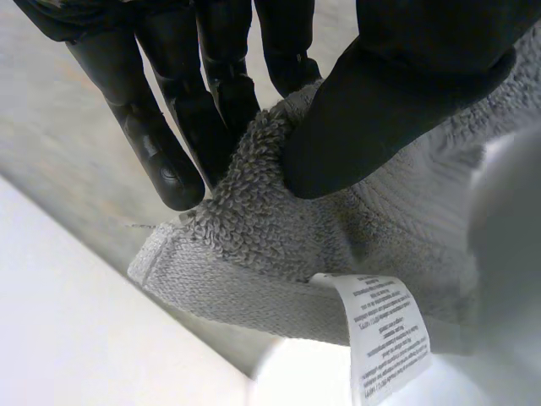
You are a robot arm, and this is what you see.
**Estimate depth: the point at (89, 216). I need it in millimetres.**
That's 600 millimetres.

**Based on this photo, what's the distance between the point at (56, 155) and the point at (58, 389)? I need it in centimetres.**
About 41.0 centimetres.

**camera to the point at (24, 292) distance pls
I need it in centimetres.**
Roughly 42.1 centimetres.

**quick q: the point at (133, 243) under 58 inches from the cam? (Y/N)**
Y.

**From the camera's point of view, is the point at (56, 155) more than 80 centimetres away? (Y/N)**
N.

